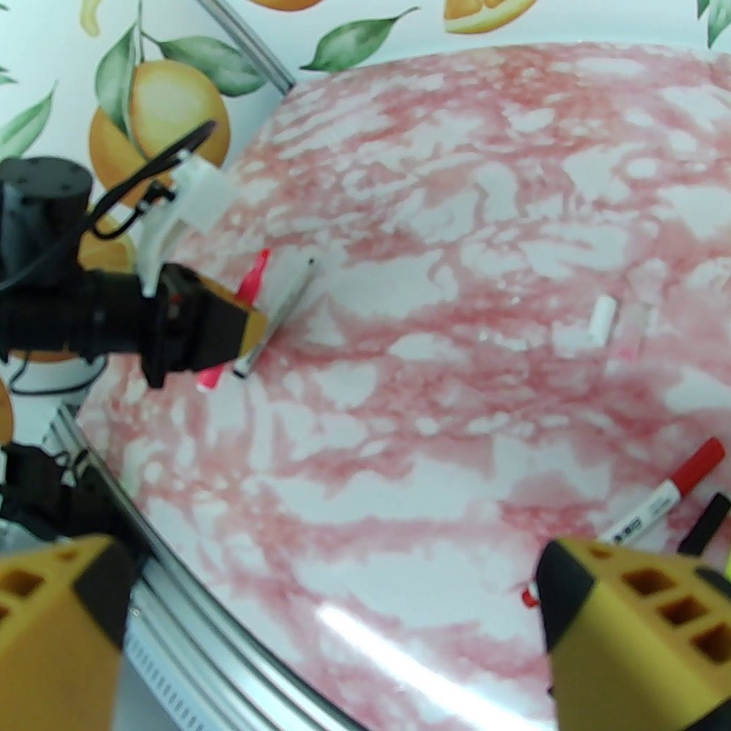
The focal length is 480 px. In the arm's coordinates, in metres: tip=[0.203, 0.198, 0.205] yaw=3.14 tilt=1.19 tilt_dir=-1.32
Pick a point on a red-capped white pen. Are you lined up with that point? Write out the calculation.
Red-capped white pen: pixel (671, 491)
Where the gripper would land if lowered vertically: (527, 604)
Gap right in the image ≈ 0.096 m
Gap up in the image ≈ 0.038 m
Image right, in the arm's axes = (cos(yaw), sin(yaw)) = (cos(3.14), sin(3.14)) = (-1.000, 0.002)
Image up, in the arm's axes = (-sin(yaw), cos(yaw)) = (-0.002, -1.000)
Move = gap right · image right + gap up · image up = 0.096 · (-1.000, 0.002) + 0.038 · (-0.002, -1.000) = (-0.096, -0.038) m
Target = tip + move = (0.203, 0.198) + (-0.096, -0.038) = (0.107, 0.160) m
Length of the move = √((-0.096)² + (-0.038)²) = 0.103 m
Lined up (within 0.02 m)? 0.103 ≥ 0.02, so no
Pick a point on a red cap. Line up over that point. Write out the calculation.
Red cap: pixel (709, 455)
Where the gripper would land if lowered vertically: (527, 604)
Gap right in the image ≈ 0.126 m
Gap up in the image ≈ 0.049 m
Image right, in the arm's axes = (cos(yaw), sin(yaw)) = (cos(3.14), sin(3.14)) = (-1.000, 0.002)
Image up, in the arm's axes = (-sin(yaw), cos(yaw)) = (-0.002, -1.000)
Move = gap right · image right + gap up · image up = 0.126 · (-1.000, 0.002) + 0.049 · (-0.002, -1.000) = (-0.126, -0.049) m
Target = tip + move = (0.203, 0.198) + (-0.126, -0.049) = (0.077, 0.149) m
Length of the move = √((-0.126)² + (-0.049)²) = 0.135 m
Lined up already (within 0.02 m)? 0.135 ≥ 0.02, so no
